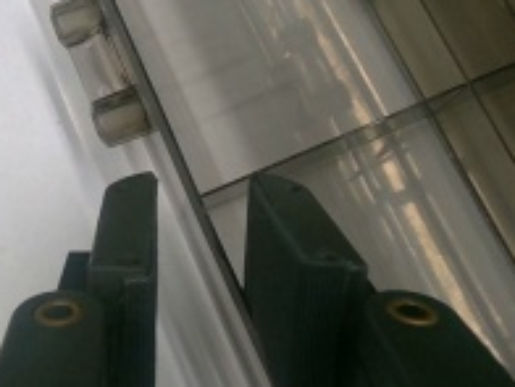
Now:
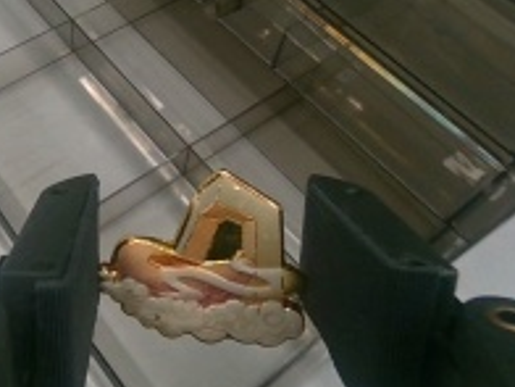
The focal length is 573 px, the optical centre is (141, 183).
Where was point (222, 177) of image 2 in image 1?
moved
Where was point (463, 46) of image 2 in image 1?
out of view
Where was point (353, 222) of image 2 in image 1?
on the gripper
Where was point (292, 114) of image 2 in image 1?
[514, 94]
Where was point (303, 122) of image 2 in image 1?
out of view
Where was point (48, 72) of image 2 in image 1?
out of view
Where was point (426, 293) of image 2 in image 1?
on the gripper
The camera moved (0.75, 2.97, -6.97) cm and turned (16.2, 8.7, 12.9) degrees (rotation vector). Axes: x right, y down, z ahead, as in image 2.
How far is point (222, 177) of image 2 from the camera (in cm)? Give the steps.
In image 1: it moved, so can't triangulate
Depth by eye ≈ 8.4 cm
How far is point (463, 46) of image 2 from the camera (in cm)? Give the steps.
In image 1: out of view, so can't triangulate
Depth by eye ≈ 13.2 cm
